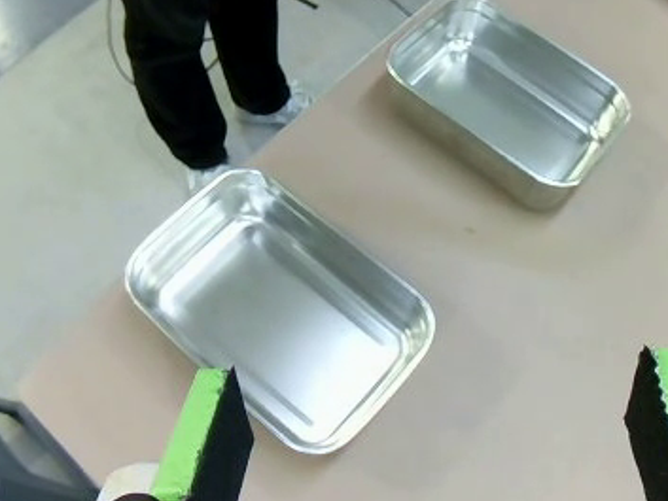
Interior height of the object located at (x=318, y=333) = 52 millimeters
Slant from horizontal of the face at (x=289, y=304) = 2°
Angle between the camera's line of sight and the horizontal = 65°
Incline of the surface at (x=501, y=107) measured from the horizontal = 0°
